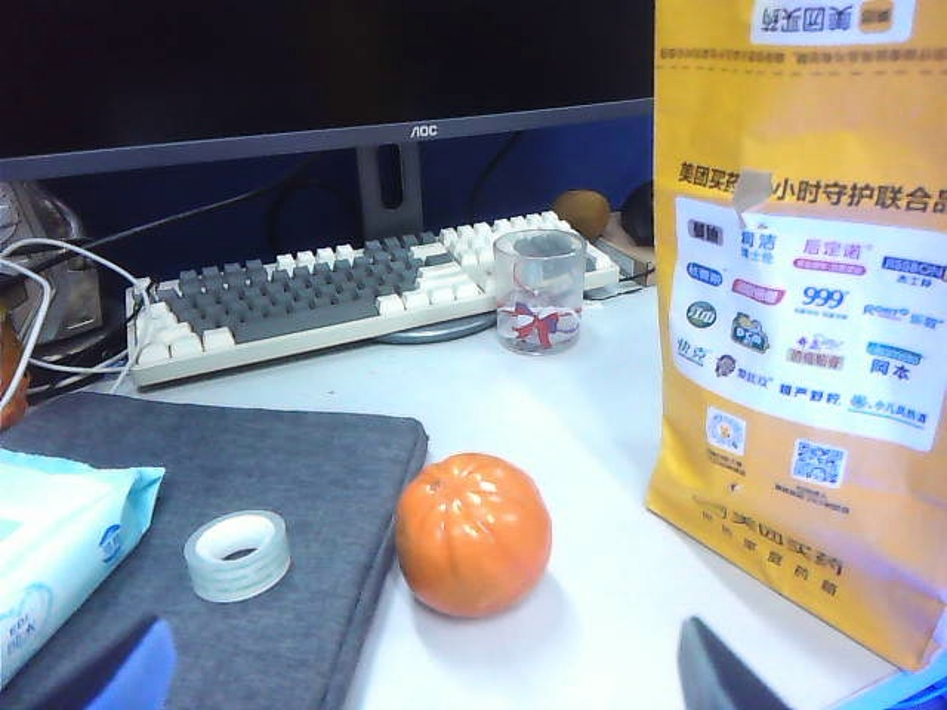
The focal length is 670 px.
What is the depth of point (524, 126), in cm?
61.0
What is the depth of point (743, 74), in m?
0.247
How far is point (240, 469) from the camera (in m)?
0.403
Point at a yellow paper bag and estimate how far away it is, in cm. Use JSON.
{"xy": [801, 110], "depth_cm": 23.5}
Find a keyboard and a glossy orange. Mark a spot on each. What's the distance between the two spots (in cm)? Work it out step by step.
Keyboard: at (225, 317), depth ≈ 56.1 cm
Glossy orange: at (471, 525), depth ≈ 29.9 cm
Gap in the image plane ≈ 23.6 cm
Depth gap = 56.1 - 29.9 = 26.2 cm
Total distance = sqrt(gap in the image plane^2 + depth gap^2) = sqrt(23.6^2 + 26.2^2) = 35.3 cm
